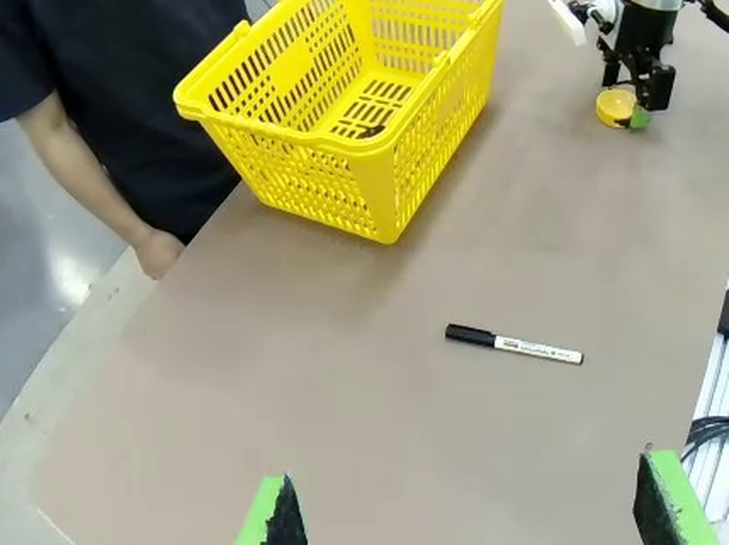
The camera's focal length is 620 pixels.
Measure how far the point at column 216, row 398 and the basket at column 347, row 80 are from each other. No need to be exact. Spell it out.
Nineteen inches.
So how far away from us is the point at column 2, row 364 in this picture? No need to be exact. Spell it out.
Seventy-four inches.
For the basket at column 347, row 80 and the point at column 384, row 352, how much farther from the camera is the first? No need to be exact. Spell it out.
Nine inches.
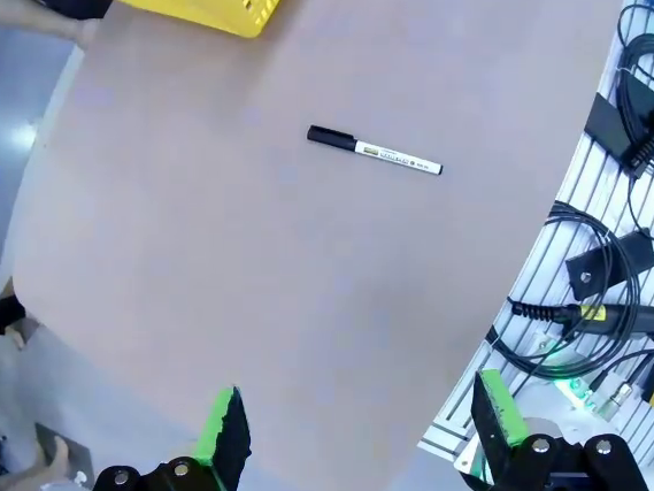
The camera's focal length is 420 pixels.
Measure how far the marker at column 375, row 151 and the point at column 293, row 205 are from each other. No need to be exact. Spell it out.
Four inches.
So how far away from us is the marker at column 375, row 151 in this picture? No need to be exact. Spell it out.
Sixteen inches.
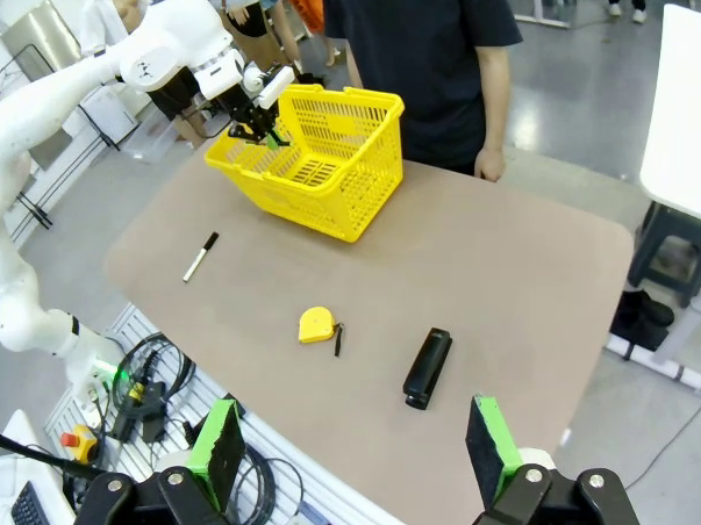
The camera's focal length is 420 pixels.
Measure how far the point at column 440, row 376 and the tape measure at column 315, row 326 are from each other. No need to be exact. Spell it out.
Nine inches.
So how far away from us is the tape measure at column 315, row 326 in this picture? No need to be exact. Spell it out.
Twenty-eight inches.
